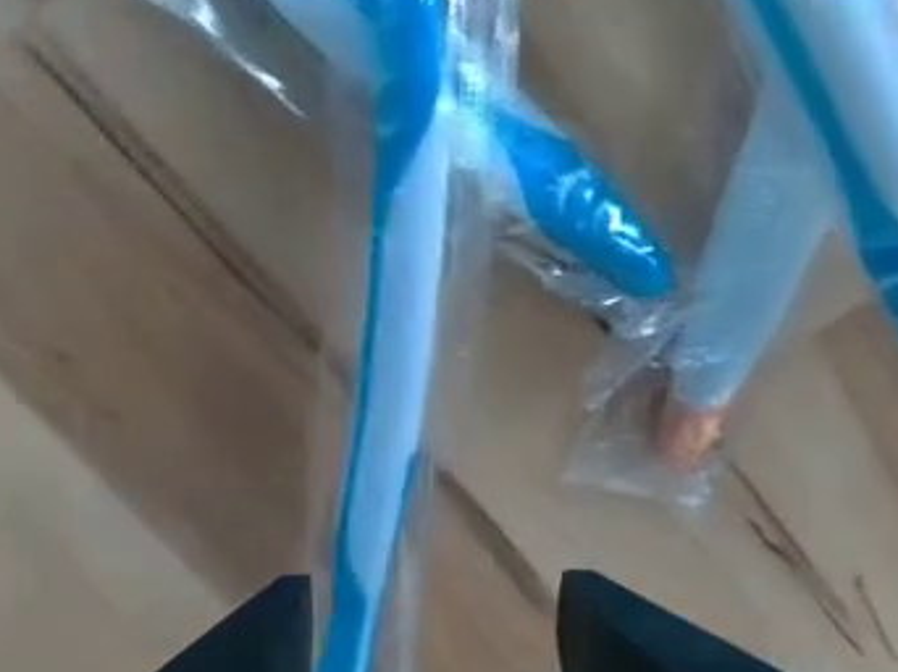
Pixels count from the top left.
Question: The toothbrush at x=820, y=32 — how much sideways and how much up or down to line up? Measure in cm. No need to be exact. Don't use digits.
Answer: Right four centimetres, then up seven centimetres

